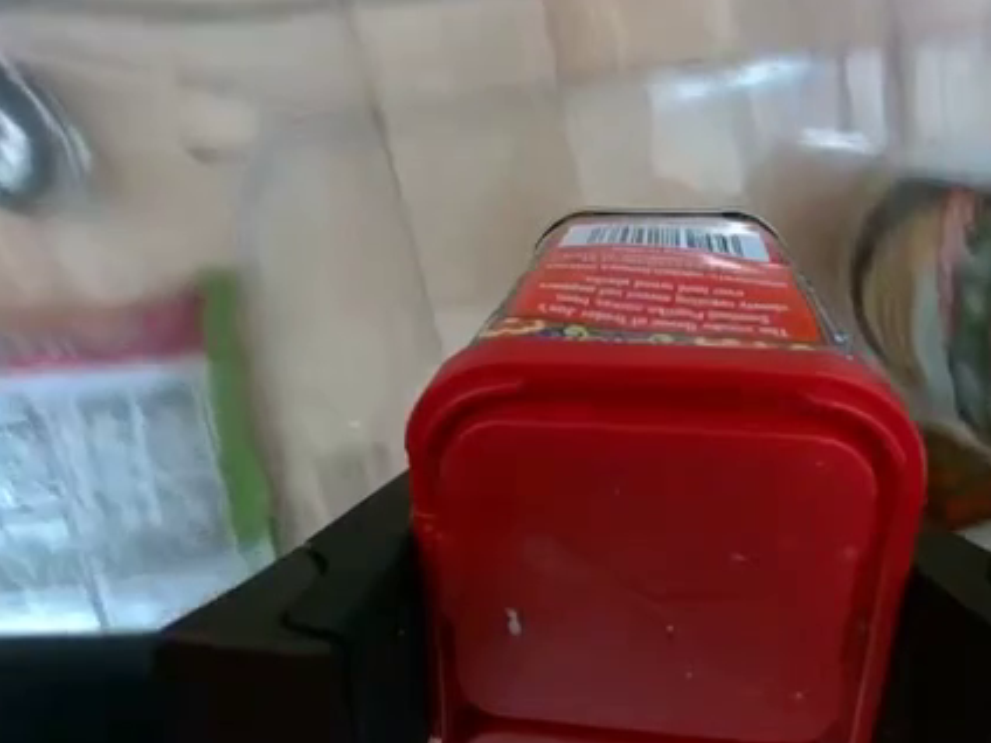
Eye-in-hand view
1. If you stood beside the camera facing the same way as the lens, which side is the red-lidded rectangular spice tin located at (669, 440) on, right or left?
right
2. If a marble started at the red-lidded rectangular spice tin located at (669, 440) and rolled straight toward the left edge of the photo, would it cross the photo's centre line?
yes
